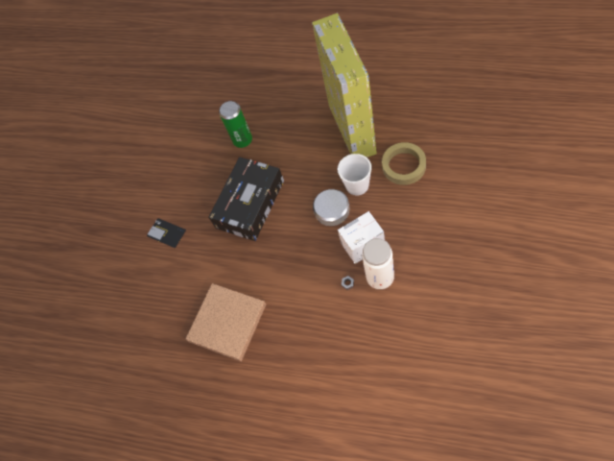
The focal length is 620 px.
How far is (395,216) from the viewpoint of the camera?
1457 mm

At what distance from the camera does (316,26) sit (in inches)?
53.12

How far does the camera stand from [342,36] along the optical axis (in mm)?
1326

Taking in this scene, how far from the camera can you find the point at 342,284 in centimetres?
138.9

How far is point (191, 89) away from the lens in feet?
5.640

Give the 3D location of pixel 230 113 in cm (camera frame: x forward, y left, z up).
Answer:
(149.3, 18.2, 27.8)

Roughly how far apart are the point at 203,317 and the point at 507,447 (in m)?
0.690

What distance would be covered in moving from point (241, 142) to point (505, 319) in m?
0.766

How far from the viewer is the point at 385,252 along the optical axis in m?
1.261

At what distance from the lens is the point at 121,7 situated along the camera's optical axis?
1.902m

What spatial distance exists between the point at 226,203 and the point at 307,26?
0.613 m

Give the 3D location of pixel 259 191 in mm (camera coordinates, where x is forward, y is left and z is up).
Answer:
(1471, 112, 92)

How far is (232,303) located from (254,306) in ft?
0.172

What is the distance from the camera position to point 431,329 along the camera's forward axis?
1.328m

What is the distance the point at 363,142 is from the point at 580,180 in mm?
510

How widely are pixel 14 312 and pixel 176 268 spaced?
1.314ft

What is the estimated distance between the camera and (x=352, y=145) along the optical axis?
1.472 metres

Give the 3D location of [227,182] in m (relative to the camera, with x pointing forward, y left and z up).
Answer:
(1.495, 0.189, 0.114)
